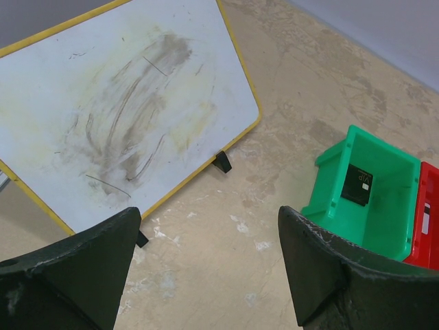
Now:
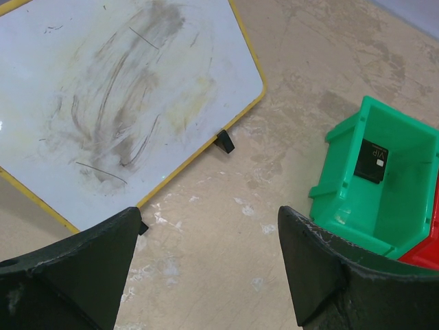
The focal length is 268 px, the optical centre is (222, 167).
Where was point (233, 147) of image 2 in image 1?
[230, 167]
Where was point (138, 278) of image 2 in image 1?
[135, 290]
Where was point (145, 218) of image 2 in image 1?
[144, 232]
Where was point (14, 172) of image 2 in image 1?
[29, 182]
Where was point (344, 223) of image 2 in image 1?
hidden
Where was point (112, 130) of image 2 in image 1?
[121, 147]
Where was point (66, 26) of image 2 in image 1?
[89, 53]
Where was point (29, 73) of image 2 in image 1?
[52, 93]
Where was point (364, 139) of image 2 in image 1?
[350, 164]
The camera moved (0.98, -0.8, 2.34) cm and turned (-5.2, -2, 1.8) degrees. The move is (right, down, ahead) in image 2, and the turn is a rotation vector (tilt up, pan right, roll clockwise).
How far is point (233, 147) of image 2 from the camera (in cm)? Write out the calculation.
In image 1: (230, 167)
Lens distortion: small
With the camera's turn undone = (230, 167) rotated by (5.2, 2, -1.8) degrees = (239, 142)
Disparity in x = 239 - 233 = 6 px, too small to triangulate
Depth ≈ 34.5 cm
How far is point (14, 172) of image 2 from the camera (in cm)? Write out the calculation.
In image 1: (29, 182)
Lens distortion: small
With the camera's turn undone = (29, 182) rotated by (5.2, 2, -1.8) degrees = (43, 163)
Disparity in x = 43 - 14 = 29 px
Pixels from centre = 43 - 222 = -179 px
Depth = (focal length × move right - pixels from centre × move ahead) / disparity = (268 × 0.98 - (-179) × 2.34) / 29 = (262.64 - (-418.86)) / 29 = 681.5 / 29 = 23.5 cm
